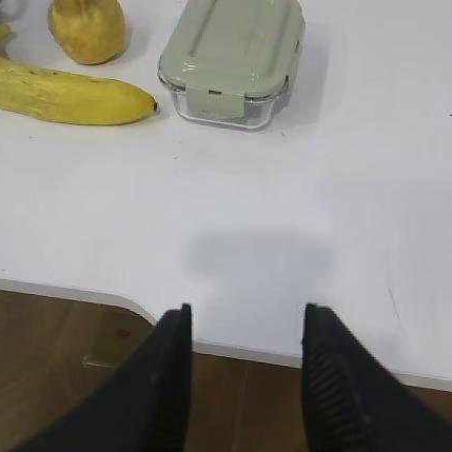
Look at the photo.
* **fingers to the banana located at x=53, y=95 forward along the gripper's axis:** 32.8 centimeters
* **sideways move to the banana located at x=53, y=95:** 14.8 centimeters to the left
